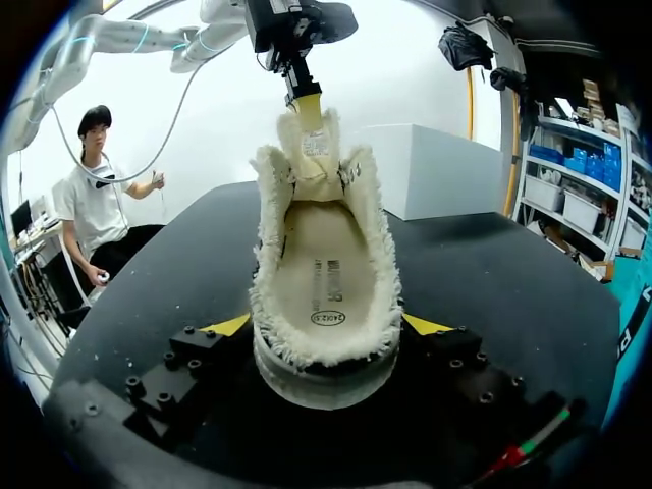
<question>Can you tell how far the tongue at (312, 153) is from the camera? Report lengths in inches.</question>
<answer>Approximately 6.8 inches</answer>
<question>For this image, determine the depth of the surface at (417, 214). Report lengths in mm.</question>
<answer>Approximately 304 millimeters</answer>
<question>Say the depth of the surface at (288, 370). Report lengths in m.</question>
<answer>Approximately 0.069 meters</answer>
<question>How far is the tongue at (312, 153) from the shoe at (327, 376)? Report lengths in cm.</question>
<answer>Approximately 16.5 centimeters</answer>
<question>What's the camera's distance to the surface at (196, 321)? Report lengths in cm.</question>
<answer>Approximately 12.2 centimeters</answer>
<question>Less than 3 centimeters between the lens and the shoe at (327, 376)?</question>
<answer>No</answer>
